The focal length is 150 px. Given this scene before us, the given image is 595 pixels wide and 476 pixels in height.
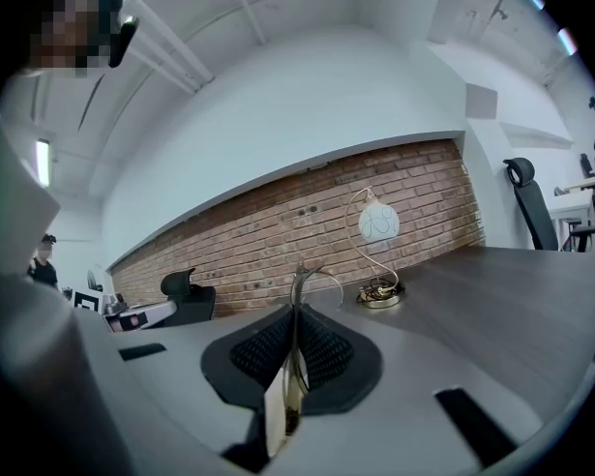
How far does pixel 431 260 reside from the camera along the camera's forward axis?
0.615 metres

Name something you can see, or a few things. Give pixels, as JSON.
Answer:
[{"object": "glasses", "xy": [298, 280]}]

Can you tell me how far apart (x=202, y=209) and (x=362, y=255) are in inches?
42.17

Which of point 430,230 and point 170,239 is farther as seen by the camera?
point 170,239

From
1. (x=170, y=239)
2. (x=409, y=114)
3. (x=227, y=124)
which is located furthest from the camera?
(x=170, y=239)

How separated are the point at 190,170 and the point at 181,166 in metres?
0.148

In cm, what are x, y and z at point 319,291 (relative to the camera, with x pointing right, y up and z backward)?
(11.9, -29.1, -75.9)

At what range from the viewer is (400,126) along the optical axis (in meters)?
0.555

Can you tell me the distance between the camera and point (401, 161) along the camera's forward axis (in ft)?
2.227

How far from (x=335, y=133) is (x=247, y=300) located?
111.7 cm

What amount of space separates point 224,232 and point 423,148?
4.625ft

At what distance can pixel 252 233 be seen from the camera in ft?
2.926

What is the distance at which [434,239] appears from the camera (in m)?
0.640

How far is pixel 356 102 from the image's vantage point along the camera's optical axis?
0.605 metres

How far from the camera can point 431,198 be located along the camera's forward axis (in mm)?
642

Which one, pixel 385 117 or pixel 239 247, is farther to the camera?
pixel 239 247

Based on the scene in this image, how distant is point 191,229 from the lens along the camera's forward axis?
3.381 ft

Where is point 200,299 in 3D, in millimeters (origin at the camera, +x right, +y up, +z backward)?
(-581, -373, -753)
